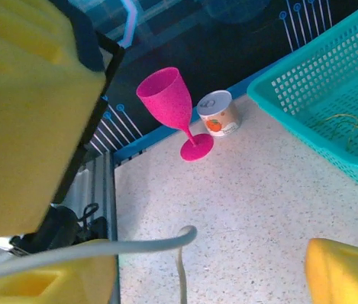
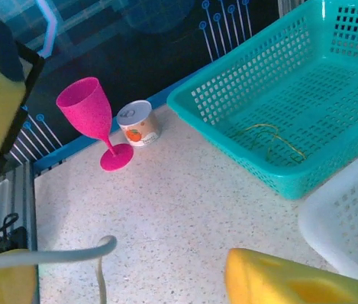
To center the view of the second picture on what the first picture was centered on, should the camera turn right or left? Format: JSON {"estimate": "left"}
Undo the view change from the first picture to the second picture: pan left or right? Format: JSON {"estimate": "left"}
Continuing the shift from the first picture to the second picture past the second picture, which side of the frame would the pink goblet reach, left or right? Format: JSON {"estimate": "left"}
